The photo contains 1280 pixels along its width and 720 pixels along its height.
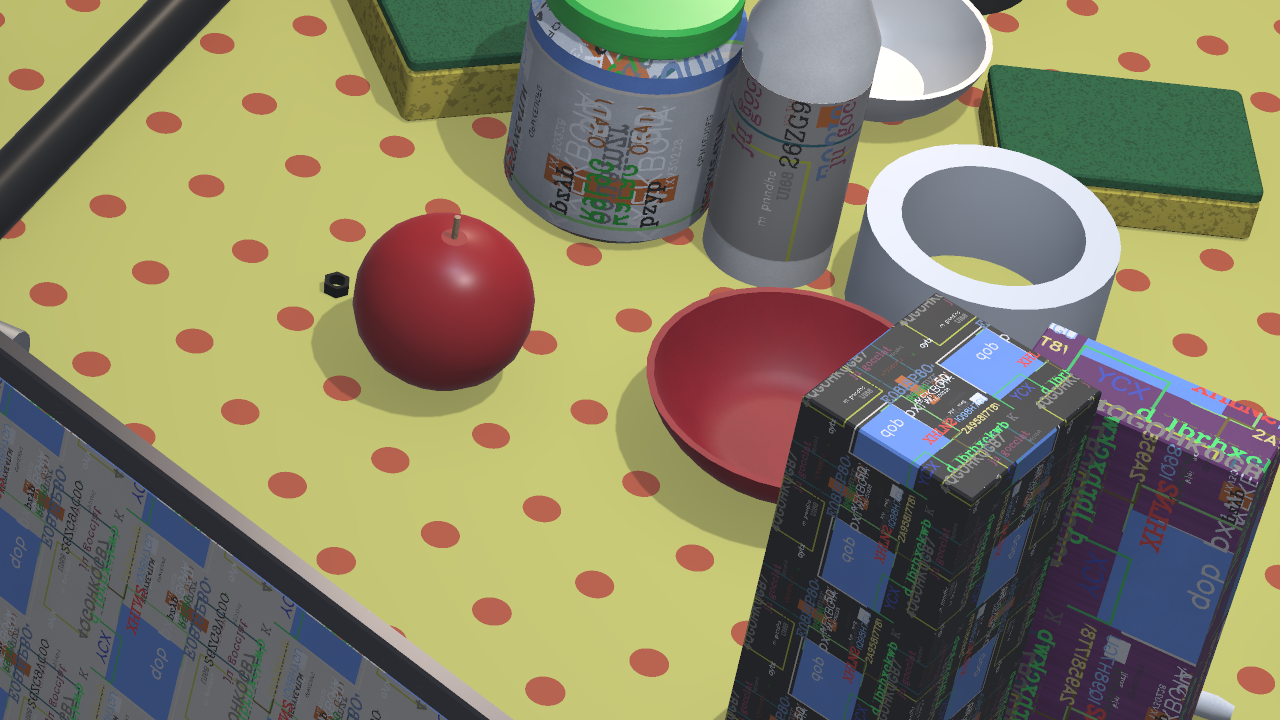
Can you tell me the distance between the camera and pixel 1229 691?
158.8 cm

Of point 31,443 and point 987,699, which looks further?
point 987,699

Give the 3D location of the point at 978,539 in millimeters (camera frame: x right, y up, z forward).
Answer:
(111, -59, 1385)

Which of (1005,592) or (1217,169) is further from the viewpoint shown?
(1217,169)

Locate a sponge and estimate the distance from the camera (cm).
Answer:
[1133, 145], 179.5 cm

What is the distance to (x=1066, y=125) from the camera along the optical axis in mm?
1799

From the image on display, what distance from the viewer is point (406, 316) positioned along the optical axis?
5.268ft

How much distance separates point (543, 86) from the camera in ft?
5.56

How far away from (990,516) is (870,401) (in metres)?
0.06

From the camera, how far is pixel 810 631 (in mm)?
1436

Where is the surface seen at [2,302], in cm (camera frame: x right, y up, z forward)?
(-24.9, 2.2, 164.7)

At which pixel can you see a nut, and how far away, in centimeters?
(336, 280), 168.5 centimeters

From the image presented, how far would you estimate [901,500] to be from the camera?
138.0 cm

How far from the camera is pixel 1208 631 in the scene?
147.2cm

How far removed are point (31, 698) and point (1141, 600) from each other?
39.7 centimetres

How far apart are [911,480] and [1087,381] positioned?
0.11 metres

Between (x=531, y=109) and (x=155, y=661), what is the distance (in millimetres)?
479

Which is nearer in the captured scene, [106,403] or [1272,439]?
[1272,439]

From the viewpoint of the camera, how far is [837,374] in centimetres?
139.7
